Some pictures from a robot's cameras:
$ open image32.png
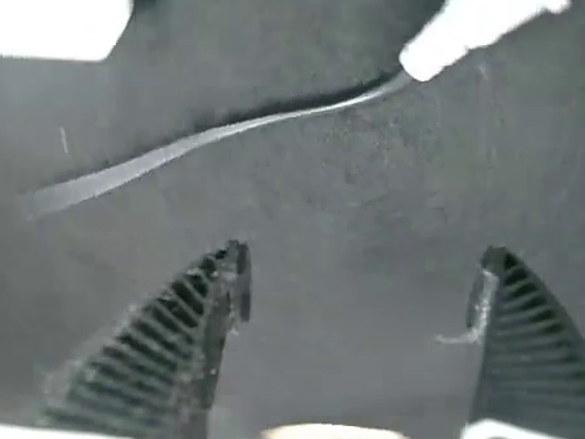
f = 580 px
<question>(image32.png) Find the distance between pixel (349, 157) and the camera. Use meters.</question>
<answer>0.172</answer>
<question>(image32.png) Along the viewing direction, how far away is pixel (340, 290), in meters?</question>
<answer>0.210</answer>
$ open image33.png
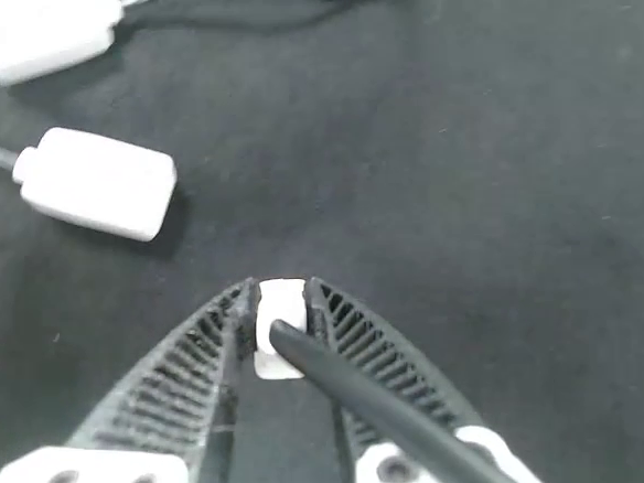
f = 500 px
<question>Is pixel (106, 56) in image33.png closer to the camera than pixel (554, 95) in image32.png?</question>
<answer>no</answer>
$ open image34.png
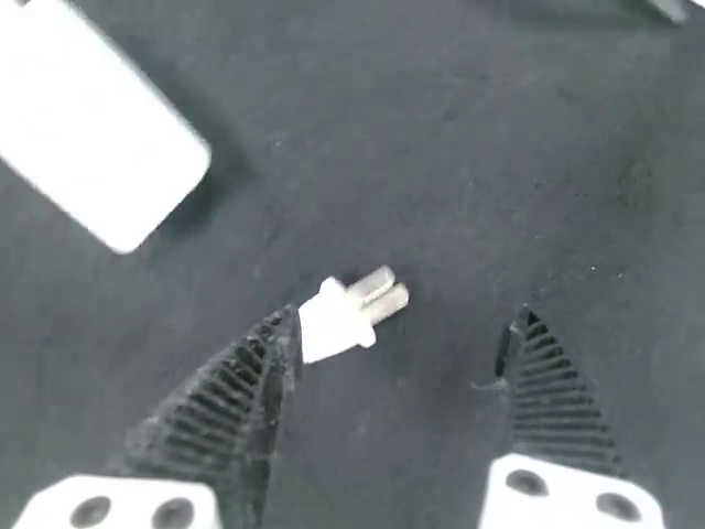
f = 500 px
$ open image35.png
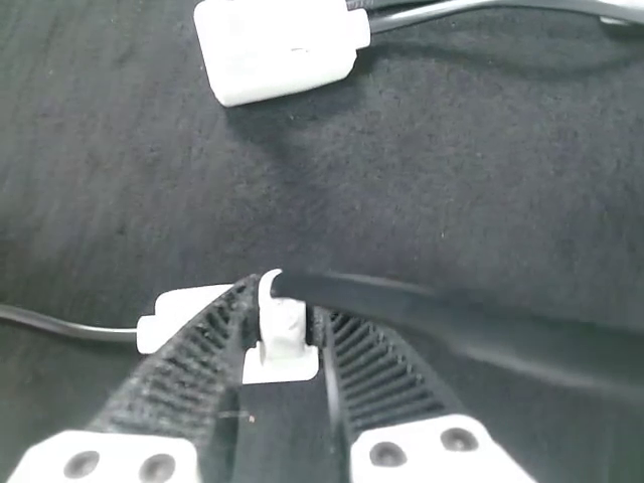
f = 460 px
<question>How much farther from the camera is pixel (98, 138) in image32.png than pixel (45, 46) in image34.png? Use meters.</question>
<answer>0.062</answer>
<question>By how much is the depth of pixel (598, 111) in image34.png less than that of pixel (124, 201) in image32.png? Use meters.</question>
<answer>0.034</answer>
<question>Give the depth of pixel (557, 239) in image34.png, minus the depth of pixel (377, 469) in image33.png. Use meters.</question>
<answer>0.088</answer>
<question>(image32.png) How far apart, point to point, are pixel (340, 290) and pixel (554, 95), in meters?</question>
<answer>0.096</answer>
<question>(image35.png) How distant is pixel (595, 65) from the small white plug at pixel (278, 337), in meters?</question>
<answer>0.147</answer>
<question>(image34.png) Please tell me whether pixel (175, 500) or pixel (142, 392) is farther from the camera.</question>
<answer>pixel (142, 392)</answer>
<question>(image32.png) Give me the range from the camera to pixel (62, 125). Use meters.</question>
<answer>0.169</answer>
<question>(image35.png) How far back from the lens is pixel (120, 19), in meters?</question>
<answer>0.167</answer>
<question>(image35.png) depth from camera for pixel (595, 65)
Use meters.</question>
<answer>0.164</answer>
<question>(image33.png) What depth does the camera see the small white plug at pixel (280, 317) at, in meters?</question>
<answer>0.120</answer>
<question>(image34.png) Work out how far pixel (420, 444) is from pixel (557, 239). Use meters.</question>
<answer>0.084</answer>
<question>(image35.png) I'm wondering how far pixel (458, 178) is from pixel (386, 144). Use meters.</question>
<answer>0.028</answer>
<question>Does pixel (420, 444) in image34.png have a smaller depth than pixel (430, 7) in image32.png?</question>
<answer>no</answer>
